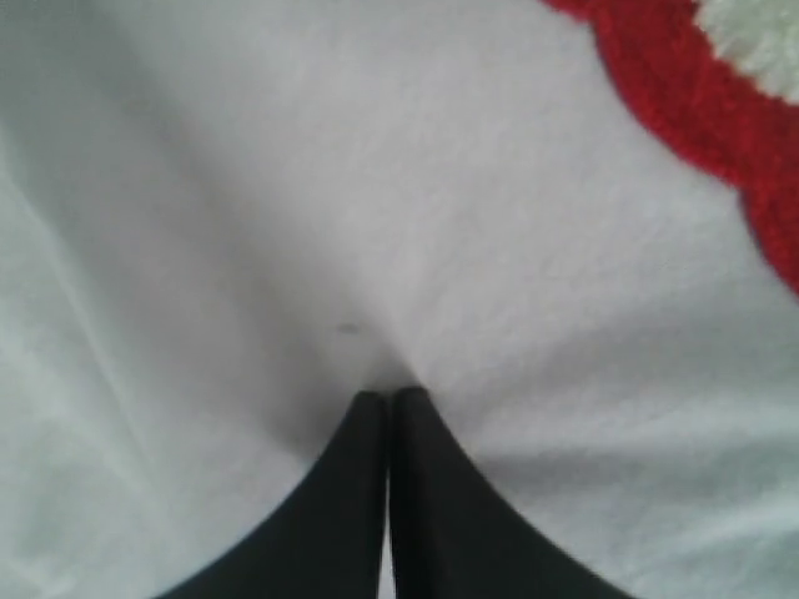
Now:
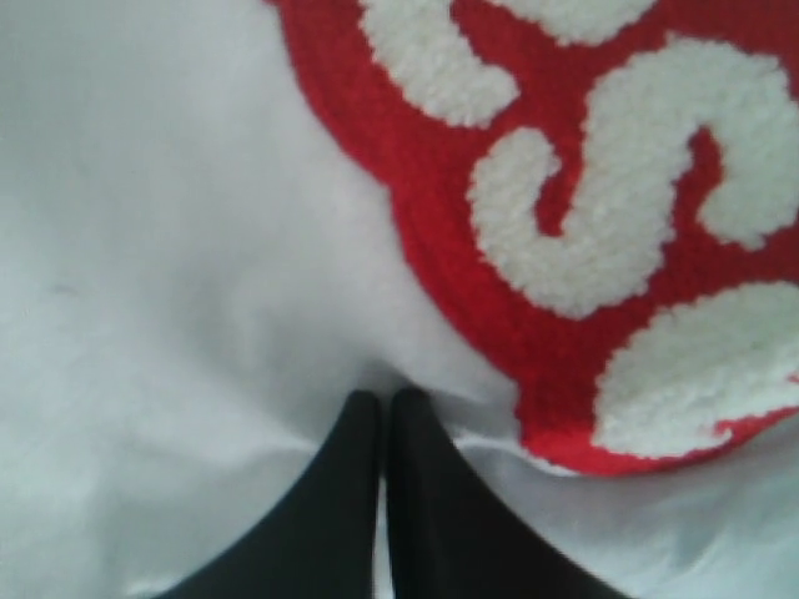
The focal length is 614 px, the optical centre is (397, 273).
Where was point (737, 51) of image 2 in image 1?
out of view
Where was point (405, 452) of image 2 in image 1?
on the gripper
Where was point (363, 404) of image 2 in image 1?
on the gripper
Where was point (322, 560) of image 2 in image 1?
on the gripper
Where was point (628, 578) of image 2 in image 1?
out of view
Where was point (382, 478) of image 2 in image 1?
on the gripper
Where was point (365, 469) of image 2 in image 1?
on the gripper
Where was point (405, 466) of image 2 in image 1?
on the gripper
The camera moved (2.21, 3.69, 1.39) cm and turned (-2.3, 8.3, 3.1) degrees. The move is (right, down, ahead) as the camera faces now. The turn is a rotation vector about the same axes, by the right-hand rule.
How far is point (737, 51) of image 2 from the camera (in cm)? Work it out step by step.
Same point in image 1: out of view, so can't triangulate
Depth by eye ~ 8.3 cm
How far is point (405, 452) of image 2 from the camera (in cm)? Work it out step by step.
Same point in image 1: it moves with the camera, so can't triangulate
Depth by eye ~ 9.4 cm
